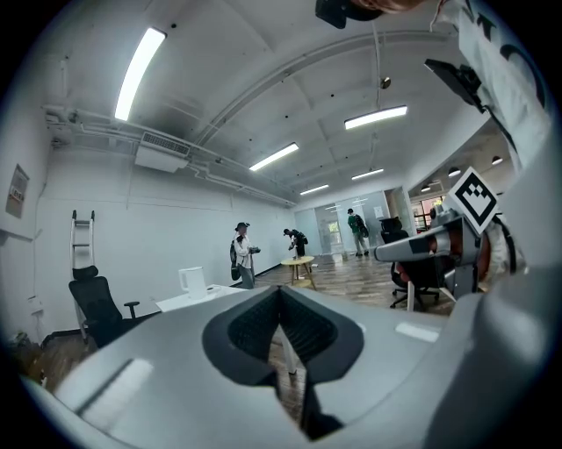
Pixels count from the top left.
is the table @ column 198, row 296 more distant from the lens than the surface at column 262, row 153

No

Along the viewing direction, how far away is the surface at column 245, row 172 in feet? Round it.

12

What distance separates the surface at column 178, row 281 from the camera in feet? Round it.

7

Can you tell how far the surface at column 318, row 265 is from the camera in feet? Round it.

13

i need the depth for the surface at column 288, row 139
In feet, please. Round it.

10

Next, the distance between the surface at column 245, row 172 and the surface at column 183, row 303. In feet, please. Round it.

11

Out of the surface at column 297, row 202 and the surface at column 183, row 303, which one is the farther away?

surface at column 297, row 202

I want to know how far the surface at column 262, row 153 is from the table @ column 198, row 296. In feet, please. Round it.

11

